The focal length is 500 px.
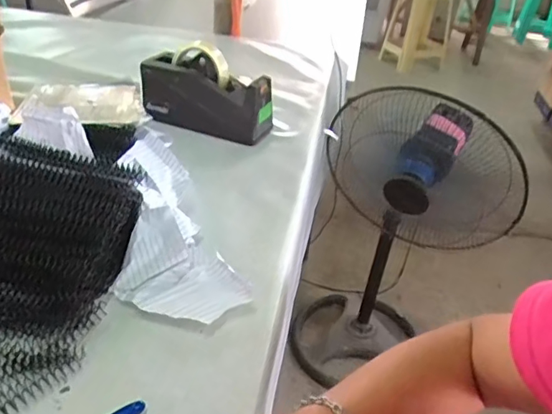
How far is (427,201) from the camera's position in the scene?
970mm

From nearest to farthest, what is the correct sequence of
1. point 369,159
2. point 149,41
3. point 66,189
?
point 66,189, point 369,159, point 149,41

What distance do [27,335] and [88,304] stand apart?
0.052 m

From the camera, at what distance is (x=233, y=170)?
0.665 meters

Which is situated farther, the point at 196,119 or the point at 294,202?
the point at 196,119

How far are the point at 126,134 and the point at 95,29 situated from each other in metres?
0.747

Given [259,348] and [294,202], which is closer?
[259,348]

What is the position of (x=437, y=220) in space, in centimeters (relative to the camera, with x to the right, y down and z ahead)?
(33.0, 2.7, 101.6)

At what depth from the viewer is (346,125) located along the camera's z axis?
976mm

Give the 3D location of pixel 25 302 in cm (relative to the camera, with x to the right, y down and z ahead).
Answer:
(-21.1, 8.1, 41.8)

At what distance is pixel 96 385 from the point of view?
389mm

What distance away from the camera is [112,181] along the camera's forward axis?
0.511 metres

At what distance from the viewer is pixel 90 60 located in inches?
51.34

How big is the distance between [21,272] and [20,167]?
4.68 inches

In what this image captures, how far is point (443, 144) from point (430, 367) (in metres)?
0.622

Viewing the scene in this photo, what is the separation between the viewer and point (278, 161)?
2.320 ft

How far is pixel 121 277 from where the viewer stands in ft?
1.557

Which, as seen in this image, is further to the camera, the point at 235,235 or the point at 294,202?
the point at 294,202

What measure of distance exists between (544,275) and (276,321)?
5.593 feet

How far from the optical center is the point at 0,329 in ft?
1.336

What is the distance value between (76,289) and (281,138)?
419mm

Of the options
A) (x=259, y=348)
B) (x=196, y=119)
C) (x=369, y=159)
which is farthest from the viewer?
(x=369, y=159)

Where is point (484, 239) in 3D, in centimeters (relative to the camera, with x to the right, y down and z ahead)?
(42.8, 6.7, 101.7)
